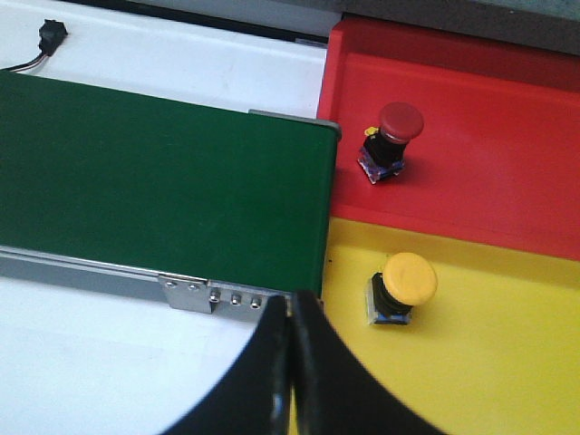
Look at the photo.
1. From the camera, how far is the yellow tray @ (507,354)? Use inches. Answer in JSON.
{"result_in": 14.2}
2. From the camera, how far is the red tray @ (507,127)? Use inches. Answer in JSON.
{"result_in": 18.9}
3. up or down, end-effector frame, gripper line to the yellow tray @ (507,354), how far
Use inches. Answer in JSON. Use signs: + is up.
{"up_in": -6.5}
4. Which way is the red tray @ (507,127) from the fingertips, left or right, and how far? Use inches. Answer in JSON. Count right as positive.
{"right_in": 9.1}
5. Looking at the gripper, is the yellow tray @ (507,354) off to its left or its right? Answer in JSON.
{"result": "right"}
